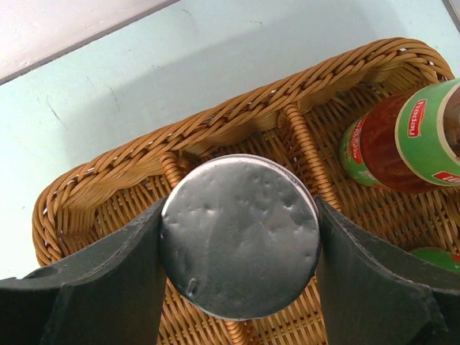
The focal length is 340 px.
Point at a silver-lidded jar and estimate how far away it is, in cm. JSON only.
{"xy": [239, 236], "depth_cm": 11.5}
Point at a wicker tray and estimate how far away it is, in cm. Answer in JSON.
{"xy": [84, 208], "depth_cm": 25.4}
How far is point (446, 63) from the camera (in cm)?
21.5
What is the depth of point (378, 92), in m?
0.267
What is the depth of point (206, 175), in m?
0.118
